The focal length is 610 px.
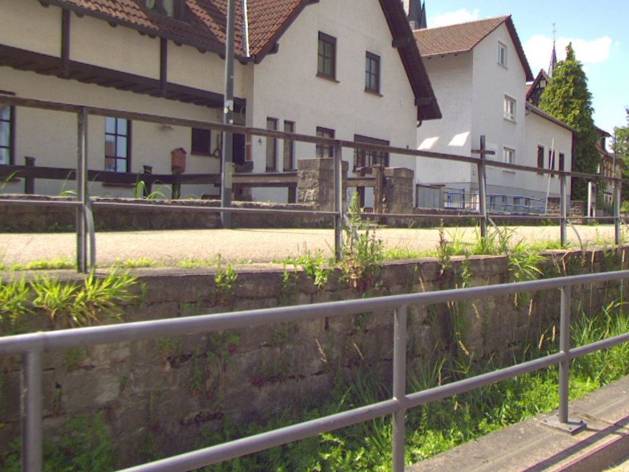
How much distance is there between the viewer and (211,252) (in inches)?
183

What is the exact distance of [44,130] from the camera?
1278cm

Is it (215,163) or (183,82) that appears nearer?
(183,82)

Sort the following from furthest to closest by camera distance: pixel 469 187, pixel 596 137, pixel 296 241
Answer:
pixel 596 137 > pixel 469 187 > pixel 296 241

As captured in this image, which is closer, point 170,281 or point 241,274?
point 170,281

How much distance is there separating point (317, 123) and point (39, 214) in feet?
39.5

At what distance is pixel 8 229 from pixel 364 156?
1479 centimetres

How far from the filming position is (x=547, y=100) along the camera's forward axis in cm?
4667

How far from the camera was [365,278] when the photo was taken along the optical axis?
184 inches

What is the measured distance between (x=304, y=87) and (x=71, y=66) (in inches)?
274

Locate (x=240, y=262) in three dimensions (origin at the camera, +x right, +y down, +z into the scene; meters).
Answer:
(-0.52, 0.18, 4.36)

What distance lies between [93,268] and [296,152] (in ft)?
45.2

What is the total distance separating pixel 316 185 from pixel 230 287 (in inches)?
234

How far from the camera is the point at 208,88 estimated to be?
14.9m

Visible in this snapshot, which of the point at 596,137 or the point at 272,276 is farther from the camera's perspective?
the point at 596,137

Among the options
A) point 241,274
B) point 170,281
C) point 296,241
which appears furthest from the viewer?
point 296,241

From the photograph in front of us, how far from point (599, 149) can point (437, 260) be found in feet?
150

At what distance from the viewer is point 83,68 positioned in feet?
39.9

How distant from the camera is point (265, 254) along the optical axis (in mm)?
4821

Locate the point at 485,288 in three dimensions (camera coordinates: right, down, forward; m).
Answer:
(1.62, 0.48, 5.78)

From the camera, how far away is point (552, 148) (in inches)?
1609

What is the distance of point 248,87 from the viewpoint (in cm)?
1568

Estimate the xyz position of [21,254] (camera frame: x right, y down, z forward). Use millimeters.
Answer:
(-1877, 114, 3975)
